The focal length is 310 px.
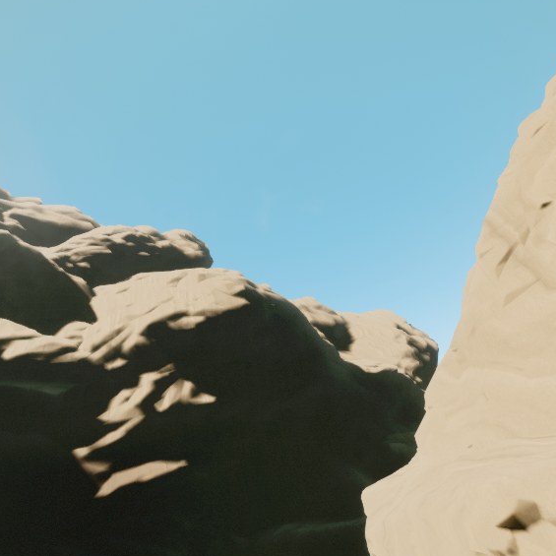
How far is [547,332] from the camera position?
13.1 m

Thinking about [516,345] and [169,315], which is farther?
[169,315]

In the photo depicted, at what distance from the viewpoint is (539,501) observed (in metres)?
8.44

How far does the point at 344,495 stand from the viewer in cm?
3424

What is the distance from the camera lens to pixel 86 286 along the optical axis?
4507 cm

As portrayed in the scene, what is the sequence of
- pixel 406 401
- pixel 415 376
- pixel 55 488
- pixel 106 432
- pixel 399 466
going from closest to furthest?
pixel 55 488 < pixel 106 432 < pixel 399 466 < pixel 406 401 < pixel 415 376

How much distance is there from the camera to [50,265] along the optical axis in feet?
146

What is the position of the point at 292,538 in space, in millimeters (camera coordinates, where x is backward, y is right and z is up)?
(-33171, 1419, -26856)

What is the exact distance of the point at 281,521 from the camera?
98.4 ft

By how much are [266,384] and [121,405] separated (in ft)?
55.6

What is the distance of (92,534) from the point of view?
75.8ft

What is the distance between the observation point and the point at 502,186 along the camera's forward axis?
16.6 metres

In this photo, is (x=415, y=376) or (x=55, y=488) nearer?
(x=55, y=488)

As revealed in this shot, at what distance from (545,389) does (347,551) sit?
32.7 meters

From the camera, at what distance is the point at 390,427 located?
166 ft

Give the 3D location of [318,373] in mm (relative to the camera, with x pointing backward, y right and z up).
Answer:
(-47023, 5805, -14053)

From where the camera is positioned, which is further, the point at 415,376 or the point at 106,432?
the point at 415,376

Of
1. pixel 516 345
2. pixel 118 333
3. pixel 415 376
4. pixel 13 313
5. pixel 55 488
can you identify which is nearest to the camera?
pixel 516 345

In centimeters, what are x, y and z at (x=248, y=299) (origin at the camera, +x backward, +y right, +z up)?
(-4403, -425, -303)

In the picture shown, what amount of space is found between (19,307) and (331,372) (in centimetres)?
4402

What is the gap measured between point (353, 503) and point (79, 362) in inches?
1272

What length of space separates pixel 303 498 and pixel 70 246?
5022cm

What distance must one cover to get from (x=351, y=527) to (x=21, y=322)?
4458 centimetres
